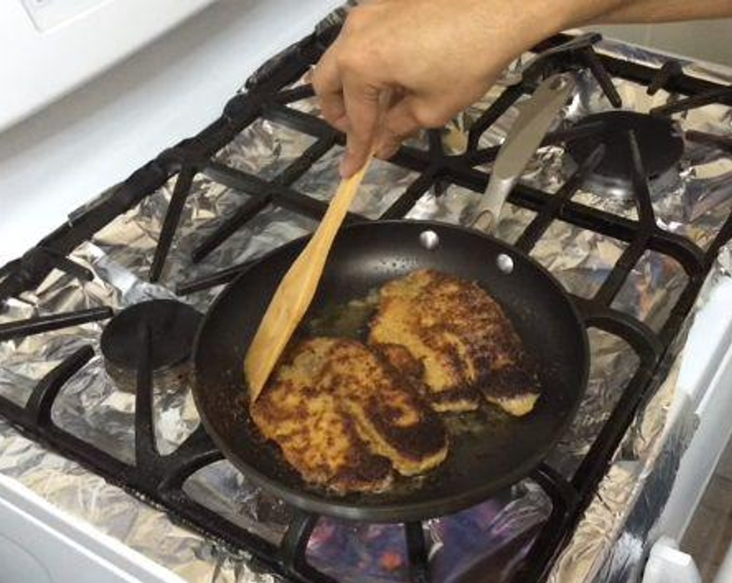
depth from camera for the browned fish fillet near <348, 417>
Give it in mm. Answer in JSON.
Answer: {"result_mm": 928}
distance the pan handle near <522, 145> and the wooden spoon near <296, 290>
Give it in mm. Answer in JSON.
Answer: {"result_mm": 235}
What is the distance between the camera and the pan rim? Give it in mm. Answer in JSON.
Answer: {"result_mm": 849}
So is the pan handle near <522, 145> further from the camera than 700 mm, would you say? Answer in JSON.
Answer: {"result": true}
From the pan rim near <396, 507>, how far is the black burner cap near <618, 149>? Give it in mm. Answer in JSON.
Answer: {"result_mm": 412}
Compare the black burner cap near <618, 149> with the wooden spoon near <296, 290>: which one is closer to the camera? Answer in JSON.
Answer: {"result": "wooden spoon"}
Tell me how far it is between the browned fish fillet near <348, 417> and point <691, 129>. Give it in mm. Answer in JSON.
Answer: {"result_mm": 422}
